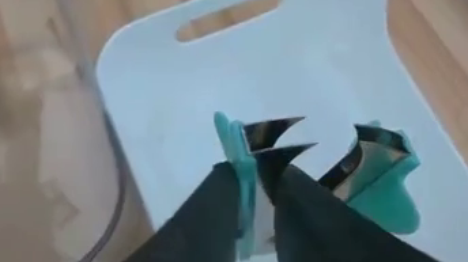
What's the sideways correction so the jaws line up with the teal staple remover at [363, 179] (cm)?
3.1 cm right, more or less.
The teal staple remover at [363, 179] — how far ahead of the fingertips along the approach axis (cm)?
About 1.1 cm along the axis.
